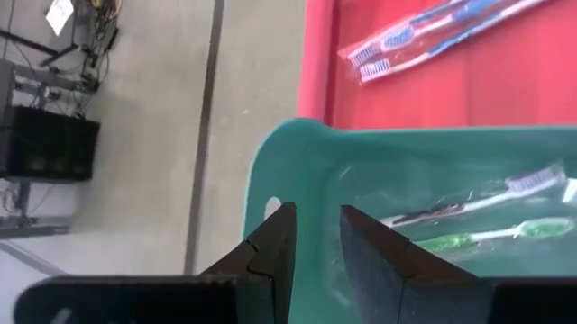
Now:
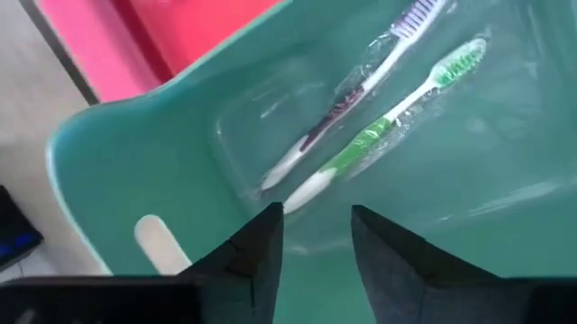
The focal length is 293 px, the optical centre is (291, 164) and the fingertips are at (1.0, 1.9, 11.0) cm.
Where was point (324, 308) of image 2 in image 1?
out of view
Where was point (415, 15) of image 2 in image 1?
[529, 180]
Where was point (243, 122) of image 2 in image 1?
[361, 180]
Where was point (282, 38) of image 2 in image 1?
[430, 146]
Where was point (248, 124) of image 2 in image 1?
[363, 183]
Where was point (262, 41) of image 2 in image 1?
[419, 141]
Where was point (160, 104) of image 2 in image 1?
[332, 139]
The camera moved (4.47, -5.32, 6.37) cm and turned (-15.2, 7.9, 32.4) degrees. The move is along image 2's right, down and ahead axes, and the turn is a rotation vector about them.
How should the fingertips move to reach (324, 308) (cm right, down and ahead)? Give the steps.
In image 1: out of view, so can't triangulate
Estimated depth: about 20.1 cm
Right of the camera = (x - centre x) * depth / focal length = (324 - 291) * 20.1 / 293 = 2.3 cm
Down from the camera = (y - centre y) * depth / focal length = (308 - 164) * 20.1 / 293 = 9.9 cm
Offset = (right, down, depth) - fingertips = (2.3, 9.9, 20.1) - (1.0, 1.9, 11.0) = (1.3, 8.0, 9.1) cm
Between the fingers? no
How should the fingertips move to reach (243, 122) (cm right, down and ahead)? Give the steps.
In image 1: (361, 180)
Lens distortion: small
With the camera's turn undone = (361, 180) rotated by (15.2, -7.9, -32.4) degrees = (299, 76)
Parallax in x = 299 - 243 = 56 px
Pixels from centre = 299 - 291 = 8 px
Depth = (focal length * move right - pixels from centre * move ahead) / parallax = (293 * 4.47 - 8 * 6.37) / 56 = (1309.71 - 50.96) / 56 = 1258.75 / 56 = 22.5 cm
Right of the camera = (x - centre x) * depth / focal length = (243 - 291) * 22.5 / 293 = -3.7 cm
Down from the camera = (y - centre y) * depth / focal length = (122 - 164) * 22.5 / 293 = -3.2 cm
Offset = (right, down, depth) - fingertips = (-3.7, -3.2, 22.5) - (1.0, 1.9, 11.0) = (-4.7, -5.1, 11.5) cm
Between the fingers? no
